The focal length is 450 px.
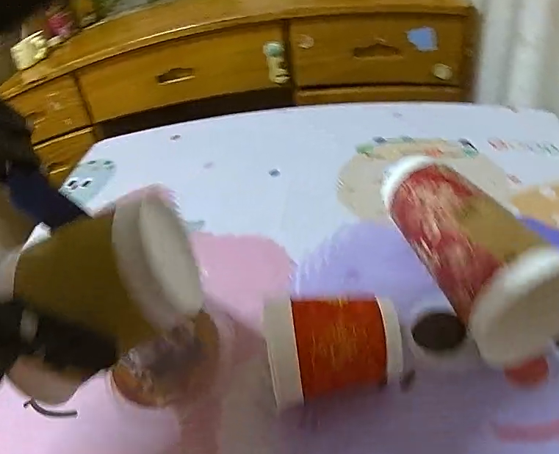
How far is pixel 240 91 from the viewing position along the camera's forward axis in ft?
3.32

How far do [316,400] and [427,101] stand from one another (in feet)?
2.73

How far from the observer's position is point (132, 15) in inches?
50.61

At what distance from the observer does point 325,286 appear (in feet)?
1.24

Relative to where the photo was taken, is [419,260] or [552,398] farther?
[419,260]

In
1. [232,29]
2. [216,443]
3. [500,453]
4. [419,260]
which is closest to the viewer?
[500,453]

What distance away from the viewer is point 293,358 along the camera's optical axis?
0.849 feet

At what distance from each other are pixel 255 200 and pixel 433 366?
10.50 inches

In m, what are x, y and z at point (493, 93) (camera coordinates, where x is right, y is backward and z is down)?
(0.369, -0.741, -0.266)

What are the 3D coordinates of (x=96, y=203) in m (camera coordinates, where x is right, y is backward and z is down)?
(-0.245, -0.568, -0.043)

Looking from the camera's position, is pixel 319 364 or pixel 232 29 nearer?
pixel 319 364

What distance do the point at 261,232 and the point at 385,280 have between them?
139mm

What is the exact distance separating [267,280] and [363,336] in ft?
0.48

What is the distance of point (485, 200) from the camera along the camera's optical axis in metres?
0.31

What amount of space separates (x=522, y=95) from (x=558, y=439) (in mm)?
523

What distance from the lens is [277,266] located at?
1.338 feet

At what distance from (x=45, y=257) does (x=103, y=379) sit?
225mm

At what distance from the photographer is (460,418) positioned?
0.870 feet

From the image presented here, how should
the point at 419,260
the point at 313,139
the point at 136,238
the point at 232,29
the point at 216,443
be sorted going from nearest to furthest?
the point at 136,238 < the point at 216,443 < the point at 419,260 < the point at 313,139 < the point at 232,29

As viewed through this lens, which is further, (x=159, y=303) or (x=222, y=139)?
(x=222, y=139)

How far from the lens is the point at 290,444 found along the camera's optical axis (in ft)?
0.92

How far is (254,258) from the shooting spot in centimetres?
42.2

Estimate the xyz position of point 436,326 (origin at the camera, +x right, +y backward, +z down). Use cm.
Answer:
(12.1, -32.5, 7.6)
